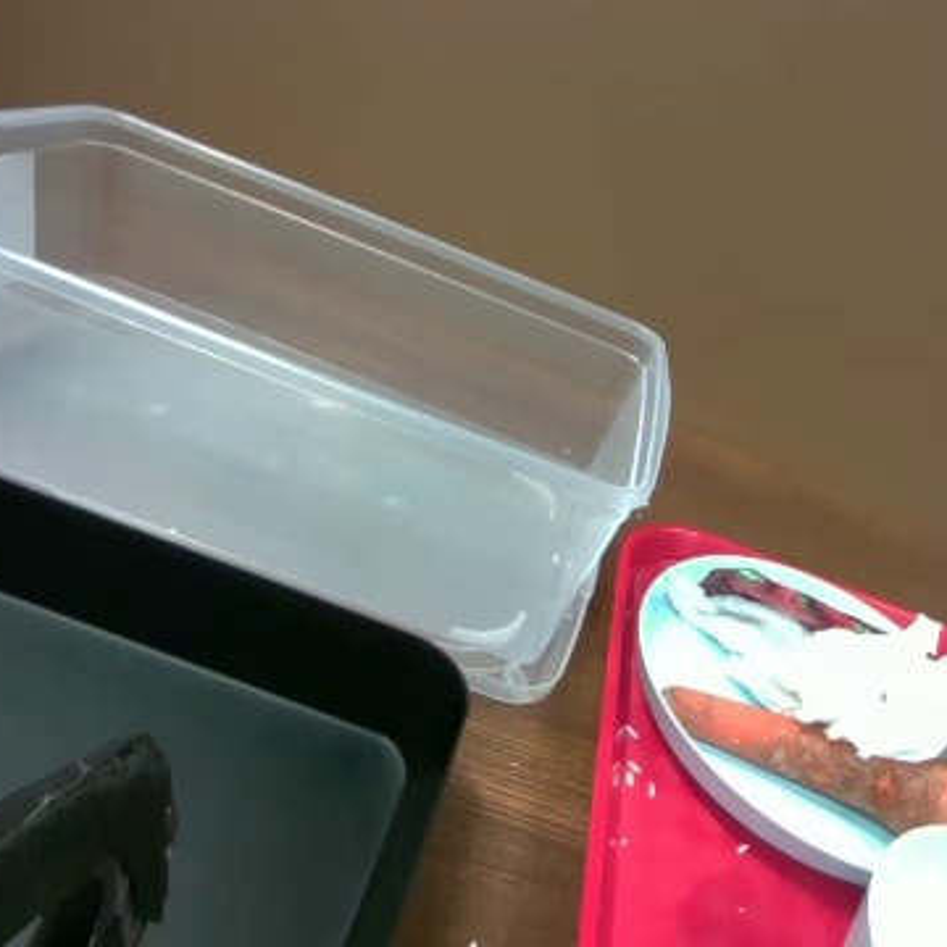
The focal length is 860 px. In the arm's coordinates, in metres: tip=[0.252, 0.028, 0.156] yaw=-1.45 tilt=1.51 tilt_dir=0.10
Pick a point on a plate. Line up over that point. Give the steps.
Plate: at (811, 827)
Spot straight below the gripper: below the picture
Error right in the picture ≈ 0.157 m
Error up in the picture ≈ 0.155 m
Picture right, in the arm's axes = (cos(yaw), sin(yaw)) = (cos(-1.45), sin(-1.45)) = (0.121, -0.993)
Picture up, in the arm's axes = (-sin(yaw), cos(yaw)) = (0.993, 0.121)
Move = error right × picture right + error up × picture up = 0.157 × (0.121, -0.993) + 0.155 × (0.993, 0.121) = (0.173, -0.137) m
Target = tip + move = (0.252, 0.028) + (0.173, -0.137) = (0.425, -0.109) m
Distance to move = √(0.173² + (-0.137)²) = 0.221 m
Lined up to begin with (within 0.02 m)? 0.221 ≥ 0.02, so no
